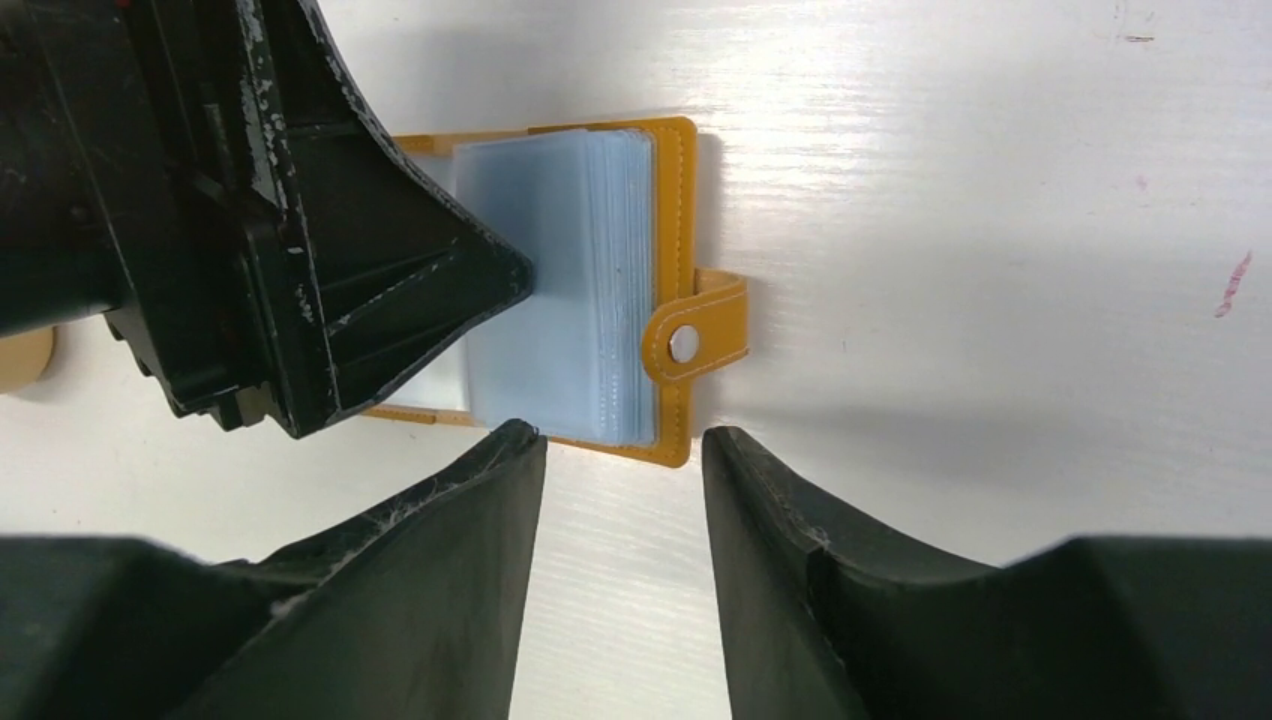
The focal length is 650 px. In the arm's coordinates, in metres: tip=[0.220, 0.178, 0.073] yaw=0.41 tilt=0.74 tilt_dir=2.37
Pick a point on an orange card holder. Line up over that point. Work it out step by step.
Orange card holder: at (713, 318)
Where the gripper would land: (678, 384)
Offset right in the picture ~ 0.014 m
Offset up in the picture ~ 0.024 m
Picture right, in the arm's axes = (cos(yaw), sin(yaw)) = (cos(0.41), sin(0.41)) = (0.917, 0.399)
Picture up, in the arm's axes = (-sin(yaw), cos(yaw)) = (-0.399, 0.917)
Move = offset right * picture right + offset up * picture up = 0.014 * (0.917, 0.399) + 0.024 * (-0.399, 0.917) = (0.003, 0.028) m
New position = tip + move = (0.220, 0.178) + (0.003, 0.028) = (0.223, 0.206) m
Distance to move = sqrt(0.003**2 + 0.028**2) = 0.028 m
Lined up to begin with (within 0.02 m)? 0.028 >= 0.02, so no
